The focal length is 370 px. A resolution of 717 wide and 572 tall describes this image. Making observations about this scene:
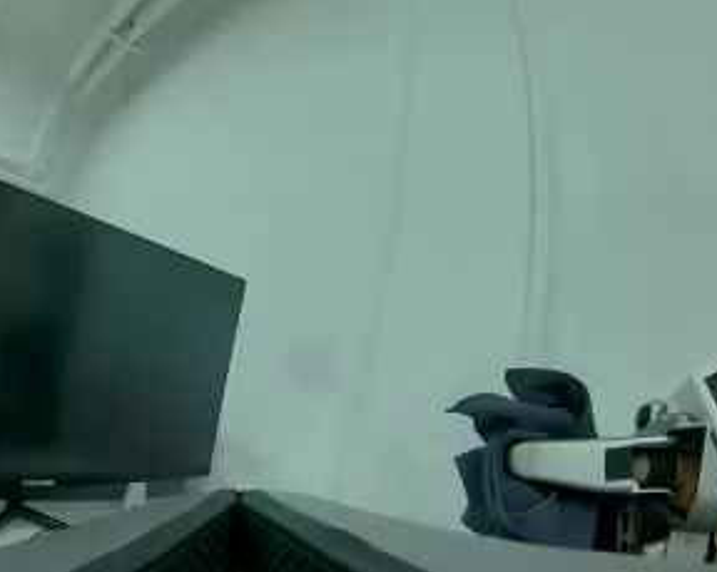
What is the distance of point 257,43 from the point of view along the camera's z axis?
59.28 inches

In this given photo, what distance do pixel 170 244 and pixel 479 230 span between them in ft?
3.737

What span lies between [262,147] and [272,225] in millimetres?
335

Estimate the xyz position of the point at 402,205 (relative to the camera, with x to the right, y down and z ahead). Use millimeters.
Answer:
(99, -178, 857)

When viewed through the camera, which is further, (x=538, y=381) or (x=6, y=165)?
(x=6, y=165)

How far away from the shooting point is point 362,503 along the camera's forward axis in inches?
26.37

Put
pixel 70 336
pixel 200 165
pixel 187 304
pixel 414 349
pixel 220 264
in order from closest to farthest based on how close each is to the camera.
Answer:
1. pixel 70 336
2. pixel 187 304
3. pixel 414 349
4. pixel 220 264
5. pixel 200 165

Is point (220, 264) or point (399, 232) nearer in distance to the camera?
point (399, 232)

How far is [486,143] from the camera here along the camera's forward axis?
2.607 ft

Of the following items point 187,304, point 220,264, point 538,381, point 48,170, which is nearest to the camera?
point 538,381

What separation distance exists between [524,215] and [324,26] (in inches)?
42.35

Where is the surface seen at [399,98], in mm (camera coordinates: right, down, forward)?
(124, -485, 965)

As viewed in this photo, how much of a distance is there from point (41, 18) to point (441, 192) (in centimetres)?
332.9

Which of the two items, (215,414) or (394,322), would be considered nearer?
(215,414)

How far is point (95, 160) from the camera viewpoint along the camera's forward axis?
2.410m

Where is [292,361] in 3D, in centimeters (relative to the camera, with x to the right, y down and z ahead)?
(-15.0, 18.0, 87.2)

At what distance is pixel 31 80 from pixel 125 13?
129.9 centimetres

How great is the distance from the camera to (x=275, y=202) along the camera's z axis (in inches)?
43.51

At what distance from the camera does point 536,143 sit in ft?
2.420

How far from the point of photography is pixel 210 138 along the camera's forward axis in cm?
145.5

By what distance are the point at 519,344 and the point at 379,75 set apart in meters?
0.810

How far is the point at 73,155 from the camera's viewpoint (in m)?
2.515

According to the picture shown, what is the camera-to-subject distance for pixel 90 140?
2.617m
